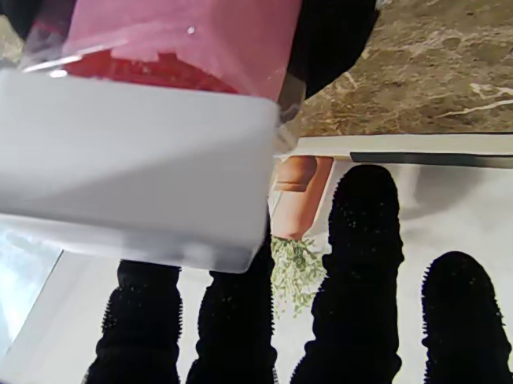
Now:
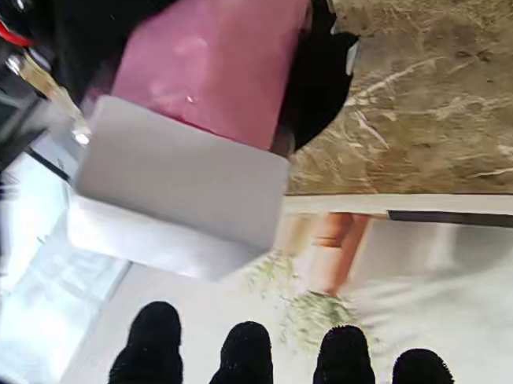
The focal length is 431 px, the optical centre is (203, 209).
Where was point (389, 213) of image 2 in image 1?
[352, 155]
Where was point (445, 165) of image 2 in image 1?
[414, 104]
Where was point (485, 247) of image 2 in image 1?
[447, 186]
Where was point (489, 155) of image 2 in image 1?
[460, 94]
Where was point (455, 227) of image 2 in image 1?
[417, 167]
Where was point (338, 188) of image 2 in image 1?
[302, 131]
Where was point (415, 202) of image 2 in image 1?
[379, 143]
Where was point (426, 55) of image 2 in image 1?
out of view
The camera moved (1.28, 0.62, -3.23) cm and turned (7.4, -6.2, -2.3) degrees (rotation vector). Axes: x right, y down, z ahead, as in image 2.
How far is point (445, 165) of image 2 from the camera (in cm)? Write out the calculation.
Match in image 1: (414, 104)
Lens distortion: small
Corrected for the turn = (414, 104) rotated by (-7.4, 6.2, 2.3) degrees = (473, 167)
Shift in x = 473 - 445 = 28 px
Pixels from centre = 473 - 203 = 270 px
Depth = (focal length * move right - pixels from centre * move ahead) / shift = (431 * 1.28 - 270 * (-3.23)) / 28 = (551.68 - (-872.1)) / 28 = 1423.78 / 28 = 50.8 cm
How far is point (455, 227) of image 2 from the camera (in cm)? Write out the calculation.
Match in image 1: (417, 167)
Lens distortion: small
Corrected for the turn = (417, 167) rotated by (-7.4, 6.2, 2.3) degrees = (478, 232)
Shift in x = 478 - 455 = 23 px
Pixels from centre = 478 - 203 = 275 px
Depth = (focal length * move right - pixels from centre * move ahead) / shift = (431 * 1.28 - 275 * (-3.23)) / 23 = (551.68 - (-888.25)) / 23 = 1439.93 / 23 = 62.6 cm
